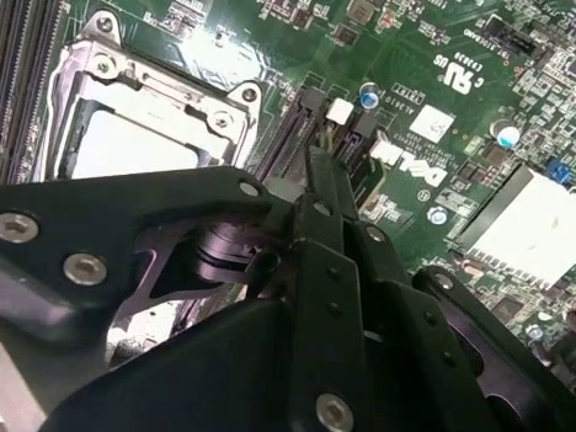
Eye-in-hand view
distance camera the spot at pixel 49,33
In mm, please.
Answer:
169 mm
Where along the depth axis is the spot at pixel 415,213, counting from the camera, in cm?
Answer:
20.8 cm
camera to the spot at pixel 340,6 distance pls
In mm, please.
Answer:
163 mm
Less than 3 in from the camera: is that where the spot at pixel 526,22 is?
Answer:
No
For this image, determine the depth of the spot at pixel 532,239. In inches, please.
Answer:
7.9 in
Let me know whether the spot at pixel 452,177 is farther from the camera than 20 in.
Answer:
No
